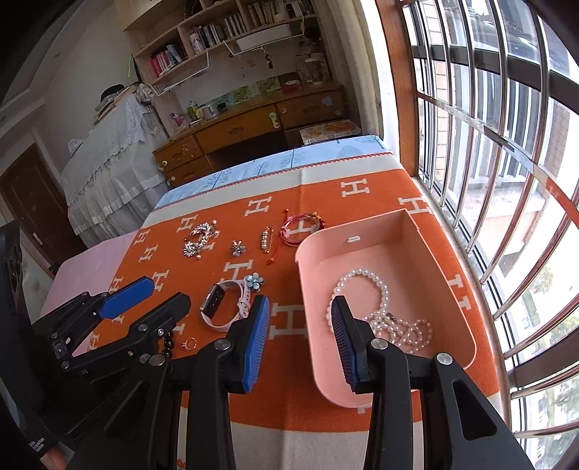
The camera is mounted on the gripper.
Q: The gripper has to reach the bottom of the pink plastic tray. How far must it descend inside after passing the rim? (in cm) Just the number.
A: 4
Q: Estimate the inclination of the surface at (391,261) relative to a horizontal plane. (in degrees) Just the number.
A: 2
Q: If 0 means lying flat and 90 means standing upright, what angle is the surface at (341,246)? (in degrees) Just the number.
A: 89
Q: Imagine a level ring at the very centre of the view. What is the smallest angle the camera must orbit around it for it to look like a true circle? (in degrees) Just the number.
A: 48
